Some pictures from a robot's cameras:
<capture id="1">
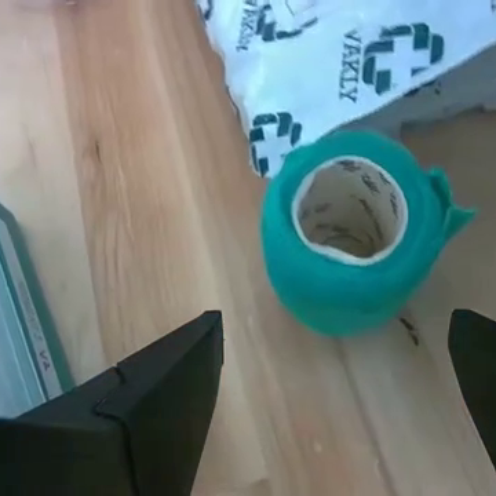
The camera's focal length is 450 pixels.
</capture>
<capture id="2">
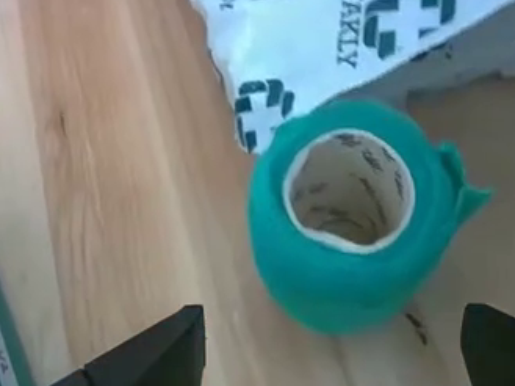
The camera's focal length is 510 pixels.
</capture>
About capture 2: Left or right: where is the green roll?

right

